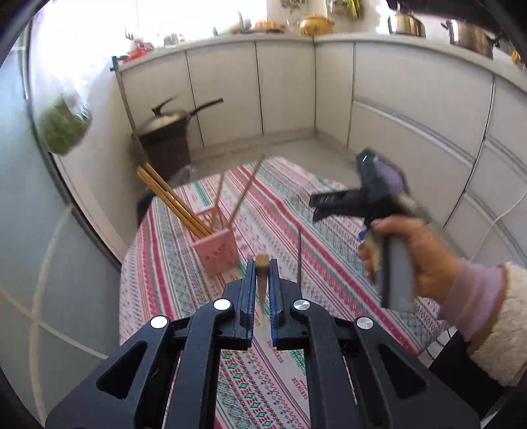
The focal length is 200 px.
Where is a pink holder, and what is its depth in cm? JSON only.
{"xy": [216, 250], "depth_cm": 33.0}
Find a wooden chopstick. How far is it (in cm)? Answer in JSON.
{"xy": [154, 186], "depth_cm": 28.6}
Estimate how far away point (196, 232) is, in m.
0.335
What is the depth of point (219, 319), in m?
0.073
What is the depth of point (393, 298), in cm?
15.2
